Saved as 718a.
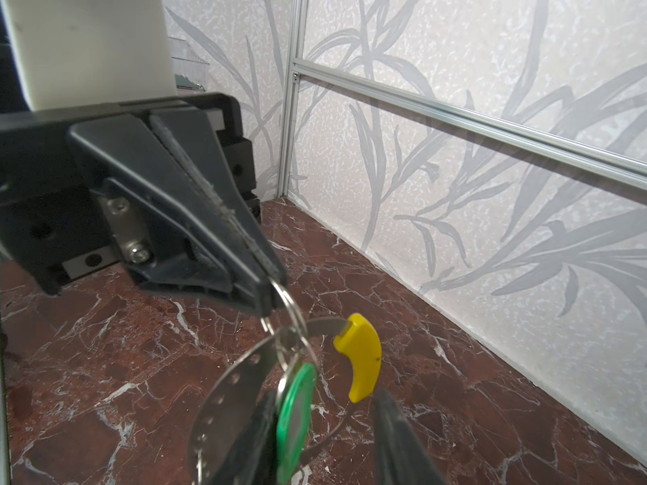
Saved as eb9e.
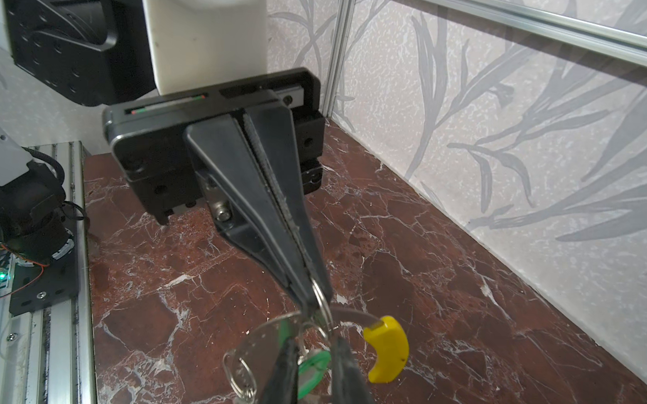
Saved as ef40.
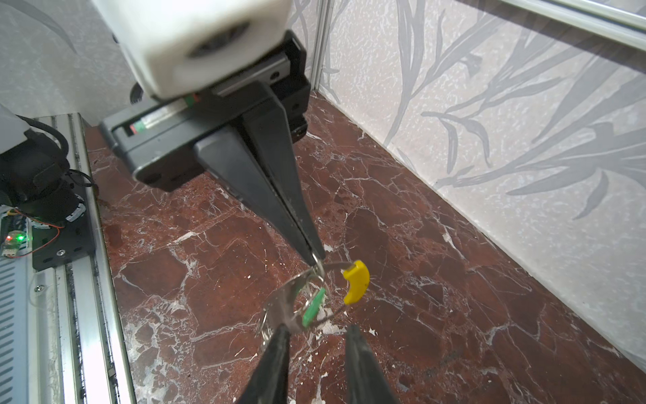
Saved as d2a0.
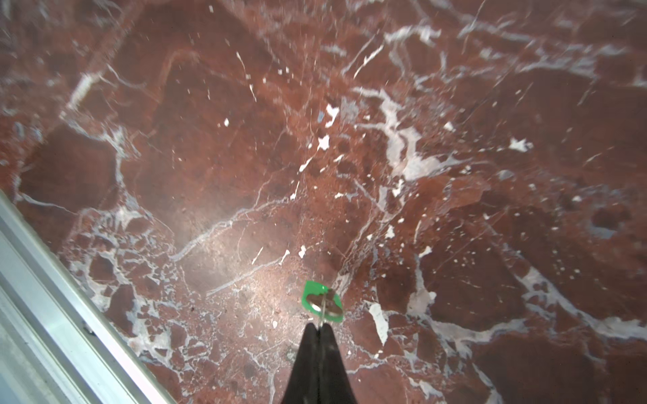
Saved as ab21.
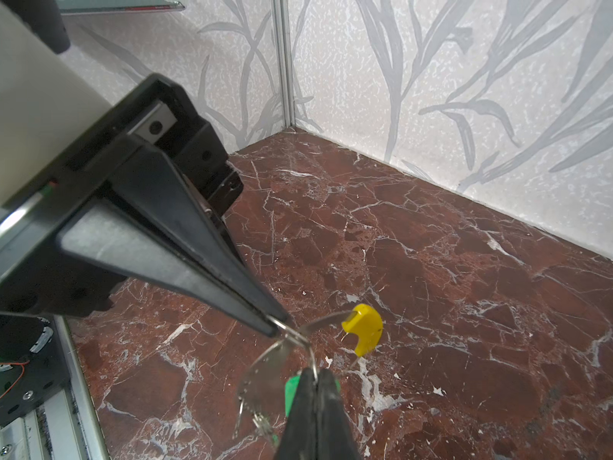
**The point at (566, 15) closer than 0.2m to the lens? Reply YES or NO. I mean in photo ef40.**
NO

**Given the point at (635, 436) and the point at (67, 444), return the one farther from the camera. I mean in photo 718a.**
the point at (635, 436)

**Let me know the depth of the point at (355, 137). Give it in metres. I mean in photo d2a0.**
about 0.179m

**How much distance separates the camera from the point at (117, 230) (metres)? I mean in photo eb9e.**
about 0.455m

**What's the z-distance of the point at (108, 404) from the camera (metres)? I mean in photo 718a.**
about 0.383m

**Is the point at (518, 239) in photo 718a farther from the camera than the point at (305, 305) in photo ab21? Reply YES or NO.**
YES

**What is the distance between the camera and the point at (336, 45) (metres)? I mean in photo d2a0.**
about 0.186m

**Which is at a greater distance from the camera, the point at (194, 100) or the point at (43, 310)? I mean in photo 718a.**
the point at (43, 310)

